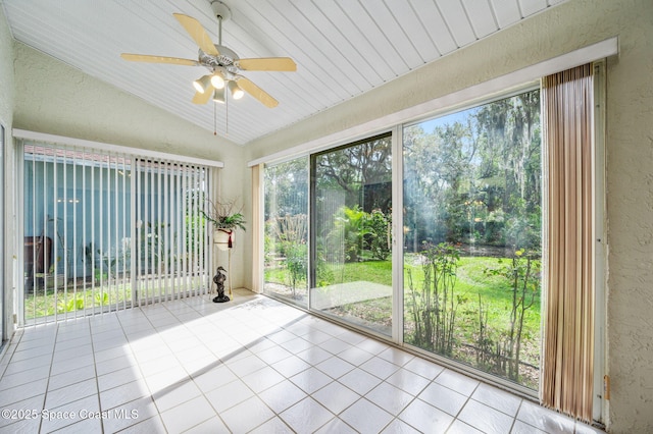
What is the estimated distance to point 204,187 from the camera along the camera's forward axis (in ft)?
14.9

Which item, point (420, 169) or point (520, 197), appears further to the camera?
point (420, 169)

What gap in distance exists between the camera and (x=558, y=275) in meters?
1.74

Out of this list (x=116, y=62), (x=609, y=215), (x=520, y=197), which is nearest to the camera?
(x=609, y=215)

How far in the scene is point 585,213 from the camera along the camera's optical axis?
5.41ft

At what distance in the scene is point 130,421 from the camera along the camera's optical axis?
5.56 feet

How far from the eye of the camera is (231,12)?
2.15 meters

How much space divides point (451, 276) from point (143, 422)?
2.49 metres

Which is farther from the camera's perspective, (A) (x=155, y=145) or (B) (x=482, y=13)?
(A) (x=155, y=145)

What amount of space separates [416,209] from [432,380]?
146 cm

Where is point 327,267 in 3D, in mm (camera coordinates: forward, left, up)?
(3566, -7, -673)

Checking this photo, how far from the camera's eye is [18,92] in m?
3.07

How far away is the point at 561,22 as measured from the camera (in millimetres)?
1743

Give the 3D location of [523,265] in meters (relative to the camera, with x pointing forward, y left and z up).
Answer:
(1.99, -1.47, -0.36)

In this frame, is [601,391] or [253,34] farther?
[253,34]

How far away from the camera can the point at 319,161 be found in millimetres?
3699

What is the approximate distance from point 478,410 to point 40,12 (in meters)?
5.01

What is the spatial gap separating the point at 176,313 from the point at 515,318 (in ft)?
12.8

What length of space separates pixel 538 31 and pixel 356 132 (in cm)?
164

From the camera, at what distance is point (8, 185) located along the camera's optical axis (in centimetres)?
280

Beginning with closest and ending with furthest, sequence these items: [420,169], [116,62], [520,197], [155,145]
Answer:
[520,197]
[420,169]
[116,62]
[155,145]

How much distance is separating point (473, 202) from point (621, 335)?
1164 mm

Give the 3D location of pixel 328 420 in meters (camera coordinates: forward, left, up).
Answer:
(1.72, -0.01, -1.31)
